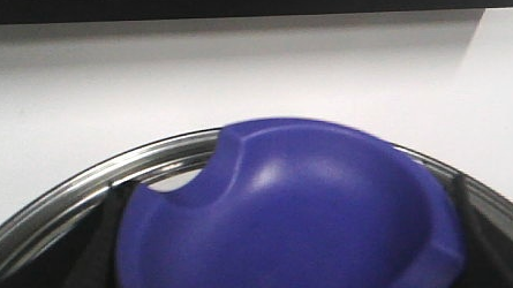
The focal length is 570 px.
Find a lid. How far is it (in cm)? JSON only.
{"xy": [310, 245], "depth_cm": 10.8}
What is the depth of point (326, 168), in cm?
11.8
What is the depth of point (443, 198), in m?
0.105
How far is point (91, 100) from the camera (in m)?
0.394
